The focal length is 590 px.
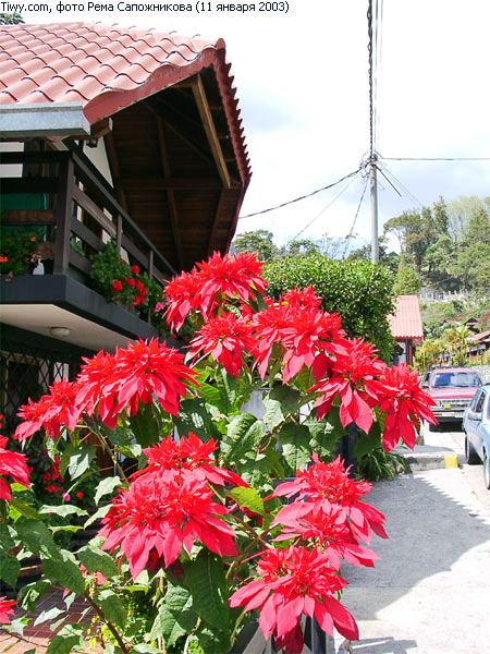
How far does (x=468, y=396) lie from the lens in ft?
60.0

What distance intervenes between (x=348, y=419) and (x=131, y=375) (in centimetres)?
68

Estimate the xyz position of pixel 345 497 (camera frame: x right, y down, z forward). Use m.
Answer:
(0.28, 0.47, 1.63)

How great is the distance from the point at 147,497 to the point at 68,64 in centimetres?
445

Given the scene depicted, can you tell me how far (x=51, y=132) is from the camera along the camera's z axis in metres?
3.81

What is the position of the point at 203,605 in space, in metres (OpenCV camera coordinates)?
(-0.12, 0.77, 1.64)

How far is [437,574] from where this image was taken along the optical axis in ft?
19.9

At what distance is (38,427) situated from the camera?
210 centimetres

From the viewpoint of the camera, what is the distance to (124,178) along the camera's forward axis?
30.3ft

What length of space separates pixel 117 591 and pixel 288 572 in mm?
1177

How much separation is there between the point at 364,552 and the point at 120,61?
186 inches

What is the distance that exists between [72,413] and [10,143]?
203 inches

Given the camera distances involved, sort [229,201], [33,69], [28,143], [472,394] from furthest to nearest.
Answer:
[472,394]
[229,201]
[28,143]
[33,69]

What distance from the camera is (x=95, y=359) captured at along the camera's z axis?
1928 millimetres

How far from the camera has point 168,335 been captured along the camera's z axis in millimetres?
8602

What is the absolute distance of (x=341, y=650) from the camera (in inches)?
174

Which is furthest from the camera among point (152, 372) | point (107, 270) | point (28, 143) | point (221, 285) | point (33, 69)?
point (28, 143)

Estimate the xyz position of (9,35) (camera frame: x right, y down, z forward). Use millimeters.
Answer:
(-2694, -3328, 6781)

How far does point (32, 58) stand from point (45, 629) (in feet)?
15.5

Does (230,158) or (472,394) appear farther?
(472,394)

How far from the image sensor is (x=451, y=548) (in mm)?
6977

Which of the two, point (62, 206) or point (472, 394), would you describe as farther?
point (472, 394)

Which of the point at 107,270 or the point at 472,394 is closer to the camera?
the point at 107,270
